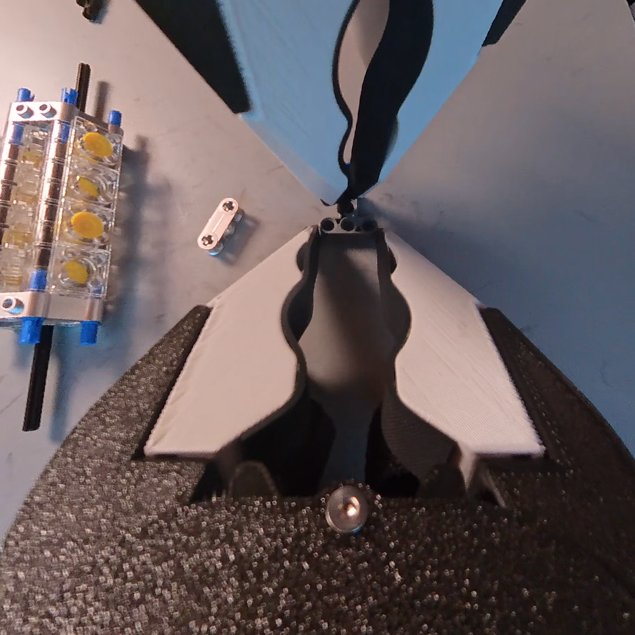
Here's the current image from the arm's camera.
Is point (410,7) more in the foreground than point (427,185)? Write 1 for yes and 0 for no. 1
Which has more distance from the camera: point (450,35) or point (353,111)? point (353,111)
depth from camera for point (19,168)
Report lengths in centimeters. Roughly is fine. 14 cm
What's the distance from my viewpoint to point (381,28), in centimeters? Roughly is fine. 16 cm
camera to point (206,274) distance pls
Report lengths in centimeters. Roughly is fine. 15 cm
